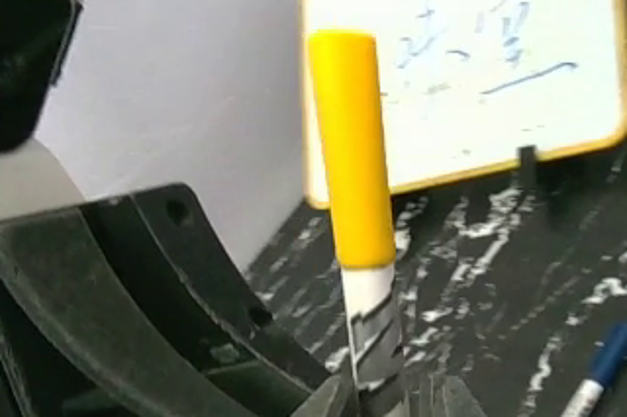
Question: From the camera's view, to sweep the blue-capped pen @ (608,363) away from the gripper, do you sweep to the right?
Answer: yes

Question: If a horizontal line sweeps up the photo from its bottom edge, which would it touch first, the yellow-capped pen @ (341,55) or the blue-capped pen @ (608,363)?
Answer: the blue-capped pen

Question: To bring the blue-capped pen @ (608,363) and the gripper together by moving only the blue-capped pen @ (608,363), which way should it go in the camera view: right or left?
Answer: left

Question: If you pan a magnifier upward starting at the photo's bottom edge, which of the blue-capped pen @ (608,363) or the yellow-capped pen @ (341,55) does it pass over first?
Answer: the blue-capped pen

